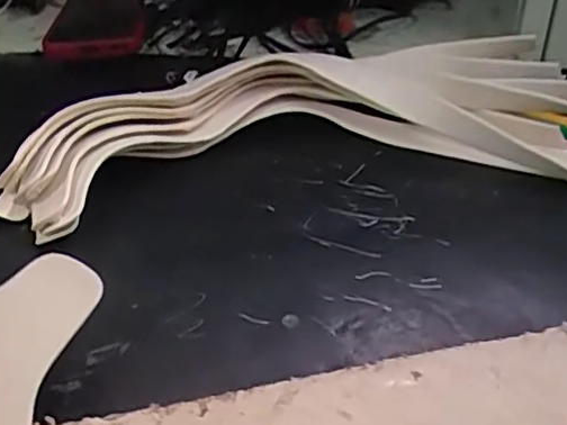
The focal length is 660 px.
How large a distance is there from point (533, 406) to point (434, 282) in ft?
0.329

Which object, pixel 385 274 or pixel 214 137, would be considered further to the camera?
pixel 214 137

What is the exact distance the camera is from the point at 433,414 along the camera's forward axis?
0.798 feet

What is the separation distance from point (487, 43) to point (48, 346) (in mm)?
385

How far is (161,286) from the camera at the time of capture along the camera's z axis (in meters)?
0.335

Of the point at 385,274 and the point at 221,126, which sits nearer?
the point at 385,274

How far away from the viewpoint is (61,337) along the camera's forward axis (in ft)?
0.854

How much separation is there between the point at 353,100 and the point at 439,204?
0.371ft

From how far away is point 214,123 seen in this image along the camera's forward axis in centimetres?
44.0

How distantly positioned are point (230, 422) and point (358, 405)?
4.8 cm

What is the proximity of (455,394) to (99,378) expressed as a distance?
0.490 feet

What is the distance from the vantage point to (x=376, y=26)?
1.934 ft

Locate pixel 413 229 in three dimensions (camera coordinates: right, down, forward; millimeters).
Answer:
(73, 10, 376)

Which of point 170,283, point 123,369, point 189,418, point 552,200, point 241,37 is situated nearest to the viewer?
point 189,418

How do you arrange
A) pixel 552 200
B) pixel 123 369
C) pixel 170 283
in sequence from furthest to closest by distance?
pixel 552 200
pixel 170 283
pixel 123 369

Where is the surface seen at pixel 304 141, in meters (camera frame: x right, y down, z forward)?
(0.014, -0.049, 0.451)

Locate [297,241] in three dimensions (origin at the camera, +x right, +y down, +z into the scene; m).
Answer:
(0.008, 0.016, 0.367)

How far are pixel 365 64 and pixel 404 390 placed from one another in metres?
0.293

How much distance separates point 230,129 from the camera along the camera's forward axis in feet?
1.469

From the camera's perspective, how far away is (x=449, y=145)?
1.440ft

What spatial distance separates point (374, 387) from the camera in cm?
25.3

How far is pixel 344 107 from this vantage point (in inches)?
19.10

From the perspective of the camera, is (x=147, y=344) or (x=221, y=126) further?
(x=221, y=126)
